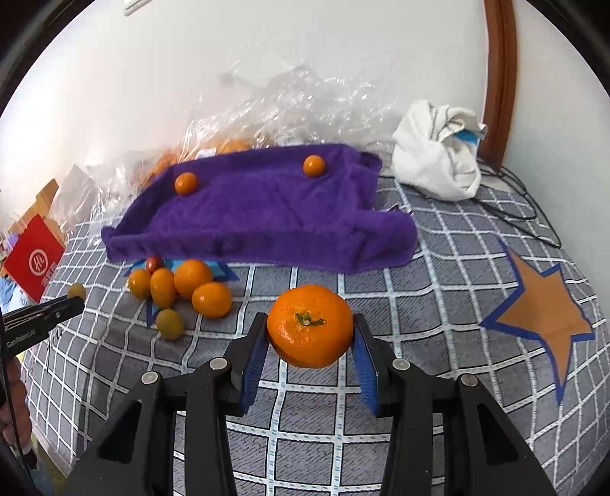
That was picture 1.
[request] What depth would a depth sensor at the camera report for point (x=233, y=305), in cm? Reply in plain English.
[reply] The distance between the lens and point (x=233, y=305) is 20.1 centimetres.
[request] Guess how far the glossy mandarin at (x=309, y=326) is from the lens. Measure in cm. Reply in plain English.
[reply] The range from the camera to the glossy mandarin at (x=309, y=326) is 9.7 centimetres.
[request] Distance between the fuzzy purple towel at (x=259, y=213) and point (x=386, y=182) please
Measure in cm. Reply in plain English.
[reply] The distance of the fuzzy purple towel at (x=259, y=213) from point (x=386, y=182) is about 17.7 centimetres.
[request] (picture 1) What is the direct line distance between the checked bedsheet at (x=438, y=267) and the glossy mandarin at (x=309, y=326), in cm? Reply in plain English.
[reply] Measured point to point, the checked bedsheet at (x=438, y=267) and the glossy mandarin at (x=309, y=326) are 15.8 centimetres apart.
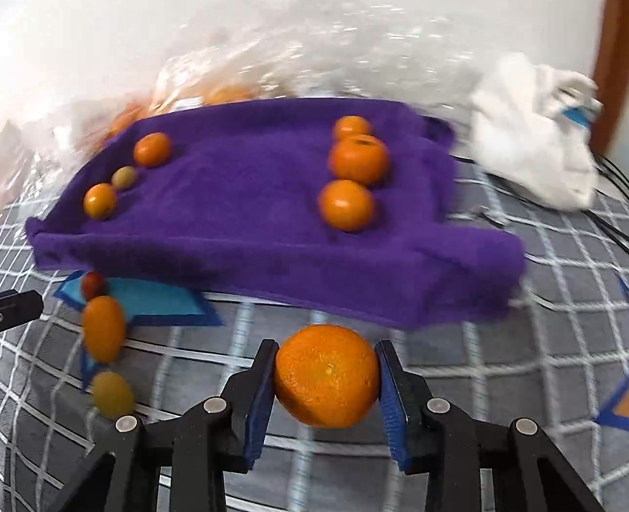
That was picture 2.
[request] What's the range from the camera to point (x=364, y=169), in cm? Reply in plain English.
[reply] The camera is separated from point (x=364, y=169) by 20.8 centimetres.
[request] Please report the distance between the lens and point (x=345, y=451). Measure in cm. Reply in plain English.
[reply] From the viewpoint of this photo, point (x=345, y=451) is 11.4 centimetres away.
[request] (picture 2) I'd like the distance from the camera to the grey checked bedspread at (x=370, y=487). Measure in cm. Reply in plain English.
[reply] The picture puts the grey checked bedspread at (x=370, y=487) at a depth of 10.2 centimetres.
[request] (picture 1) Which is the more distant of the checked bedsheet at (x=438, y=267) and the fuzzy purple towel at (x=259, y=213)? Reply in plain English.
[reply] When the checked bedsheet at (x=438, y=267) and the fuzzy purple towel at (x=259, y=213) are compared by camera distance, the farther is the fuzzy purple towel.
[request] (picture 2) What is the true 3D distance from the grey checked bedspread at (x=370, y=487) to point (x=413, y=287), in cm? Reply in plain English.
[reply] The grey checked bedspread at (x=370, y=487) and point (x=413, y=287) are 9.7 centimetres apart.
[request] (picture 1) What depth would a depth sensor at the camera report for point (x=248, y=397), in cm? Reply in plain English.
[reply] Measured from the camera, point (x=248, y=397) is 6.7 centimetres away.
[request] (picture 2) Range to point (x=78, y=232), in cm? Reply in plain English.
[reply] The picture puts point (x=78, y=232) at a depth of 22.6 centimetres.
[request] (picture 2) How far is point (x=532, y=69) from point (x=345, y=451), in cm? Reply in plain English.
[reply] The actual distance between point (x=532, y=69) and point (x=345, y=451) is close to 34.6 centimetres.
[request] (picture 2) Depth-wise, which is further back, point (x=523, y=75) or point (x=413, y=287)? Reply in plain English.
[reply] Of point (x=523, y=75) and point (x=413, y=287), the one farther from the camera is point (x=523, y=75).
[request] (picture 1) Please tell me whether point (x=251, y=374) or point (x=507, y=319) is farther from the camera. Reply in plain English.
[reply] Of point (x=251, y=374) and point (x=507, y=319), the more distant from the viewpoint is point (x=507, y=319).
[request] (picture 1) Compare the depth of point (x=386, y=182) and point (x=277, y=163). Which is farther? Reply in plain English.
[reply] Comparing point (x=386, y=182) with point (x=277, y=163), the object at greater depth is point (x=277, y=163).
